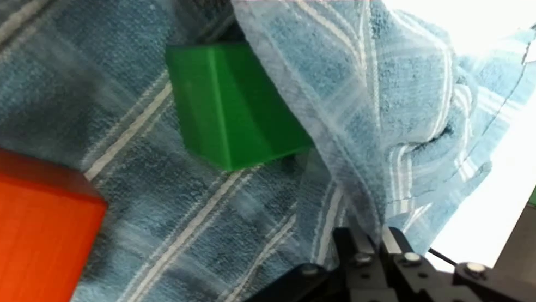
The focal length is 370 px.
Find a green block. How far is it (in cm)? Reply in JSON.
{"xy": [242, 130], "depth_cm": 15.5}
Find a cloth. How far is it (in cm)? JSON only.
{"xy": [60, 88], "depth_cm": 15.3}
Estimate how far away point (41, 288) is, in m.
0.13
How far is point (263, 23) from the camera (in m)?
0.13
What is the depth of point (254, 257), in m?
0.25
